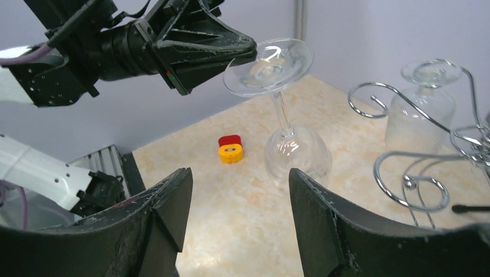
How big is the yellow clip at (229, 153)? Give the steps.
Actual size ≈ 6.1 cm
Opposite edges: (219, 155), (242, 151)
Size in pixels = √((242 - 219)² + (155 - 151)²) = 23 px
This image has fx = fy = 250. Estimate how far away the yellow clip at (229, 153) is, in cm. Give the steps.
Distance from the camera = focal length × actual size / size in pixels = 250 × 6.1 / 23 = 66.3 cm
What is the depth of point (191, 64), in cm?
22.2
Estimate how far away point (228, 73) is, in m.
0.201
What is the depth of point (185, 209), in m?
0.132
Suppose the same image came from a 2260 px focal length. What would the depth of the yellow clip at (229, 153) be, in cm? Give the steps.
Distance from the camera = focal length × actual size / size in pixels = 2260 × 6.1 / 23 = 599.4 cm
